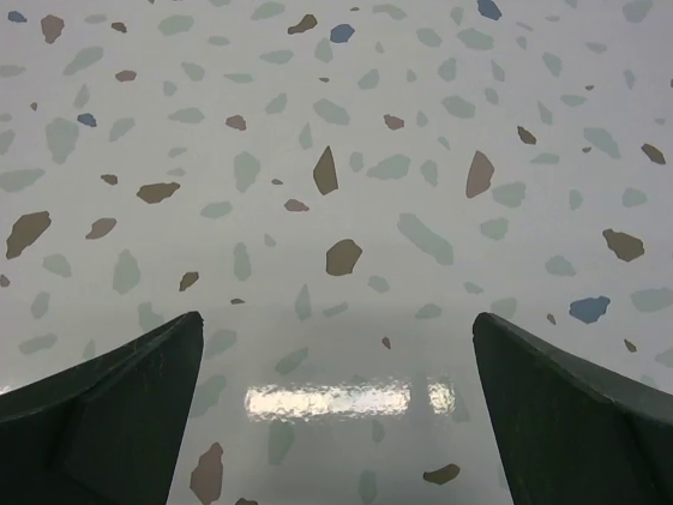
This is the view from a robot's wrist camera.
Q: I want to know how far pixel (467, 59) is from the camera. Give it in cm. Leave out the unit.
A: 26.0
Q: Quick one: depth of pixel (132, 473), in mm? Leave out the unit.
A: 99
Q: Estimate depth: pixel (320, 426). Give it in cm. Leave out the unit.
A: 17.8
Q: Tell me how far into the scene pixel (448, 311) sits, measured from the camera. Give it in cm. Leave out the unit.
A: 19.9
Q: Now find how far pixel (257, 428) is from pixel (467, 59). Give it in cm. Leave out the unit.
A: 21.7
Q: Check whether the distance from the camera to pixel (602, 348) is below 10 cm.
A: no
